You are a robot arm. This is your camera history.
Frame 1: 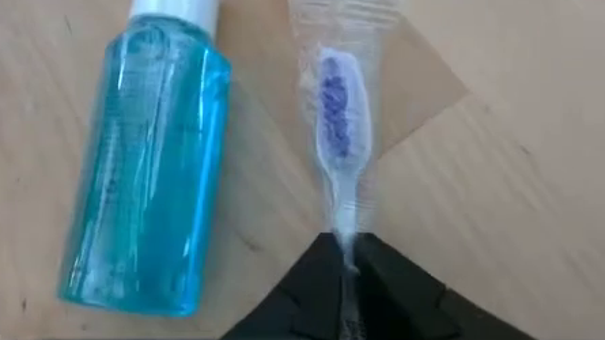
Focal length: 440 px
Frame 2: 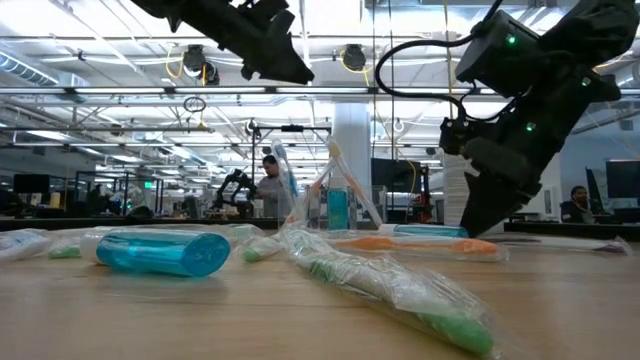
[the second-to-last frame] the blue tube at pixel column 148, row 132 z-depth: 104mm
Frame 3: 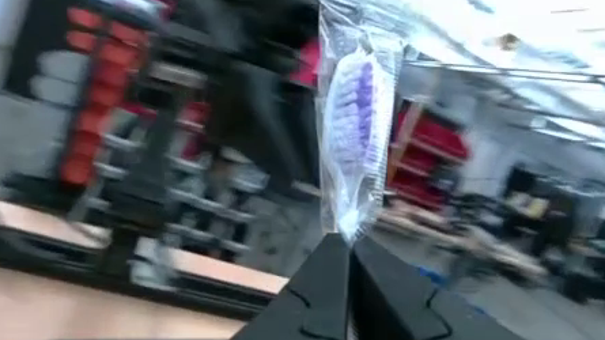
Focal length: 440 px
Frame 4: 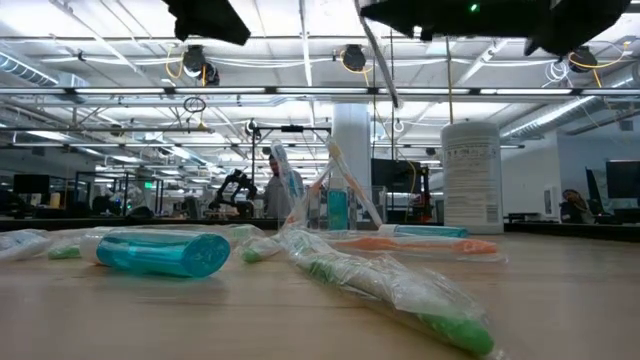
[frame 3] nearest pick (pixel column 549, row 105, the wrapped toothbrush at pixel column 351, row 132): the wrapped toothbrush at pixel column 351, row 132
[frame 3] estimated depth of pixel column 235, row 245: 2332mm
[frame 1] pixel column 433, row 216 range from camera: 110mm
